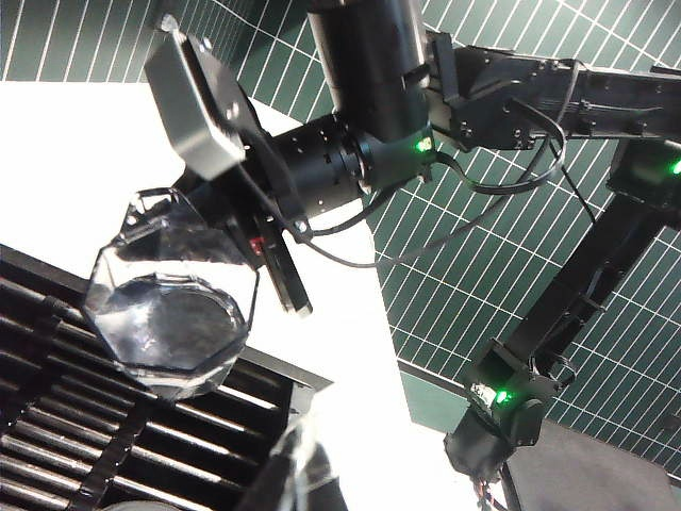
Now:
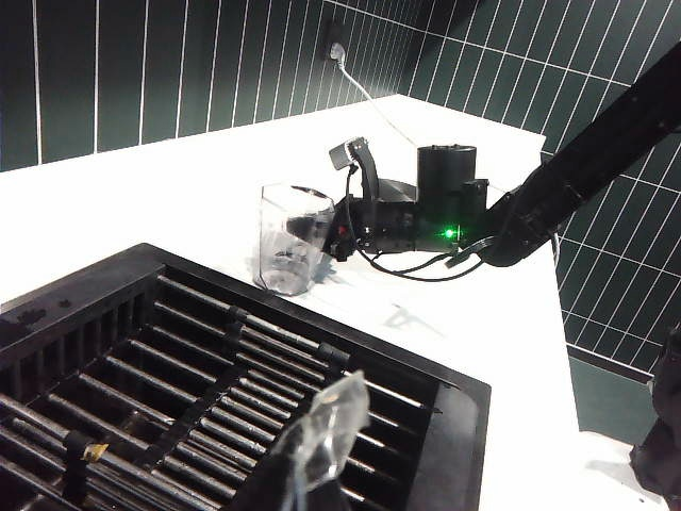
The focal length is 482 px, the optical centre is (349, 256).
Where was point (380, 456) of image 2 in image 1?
[224, 463]
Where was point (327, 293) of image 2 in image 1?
hidden
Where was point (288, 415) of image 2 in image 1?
[117, 426]
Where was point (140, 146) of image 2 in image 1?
out of view
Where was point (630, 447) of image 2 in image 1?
[444, 435]
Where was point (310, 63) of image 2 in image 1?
[138, 29]
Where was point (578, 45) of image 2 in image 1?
hidden
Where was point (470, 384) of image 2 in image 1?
[319, 383]
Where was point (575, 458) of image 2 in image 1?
[409, 447]
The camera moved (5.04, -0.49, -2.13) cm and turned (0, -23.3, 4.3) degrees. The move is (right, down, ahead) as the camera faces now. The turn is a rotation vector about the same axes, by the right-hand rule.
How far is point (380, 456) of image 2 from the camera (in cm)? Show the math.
Match in image 1: (224, 463)
Lens distortion: small
Corrected for the turn = (224, 463) rotated by (0, 23.3, -4.3) degrees = (439, 461)
Parallax in x = 439 - 380 = 59 px
Pixels from centre = 439 - 349 = 90 px
Depth = (focal length * move right - pixels from centre * move ahead) / parallax = (482 * 5.04 - 90 * (-2.13)) / 59 = (2429.28 - (-191.7)) / 59 = 2620.98 / 59 = 44.4 cm
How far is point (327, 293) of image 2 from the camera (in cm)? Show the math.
Match in image 1: hidden, so can't triangulate
Estimated depth ~ 54.6 cm
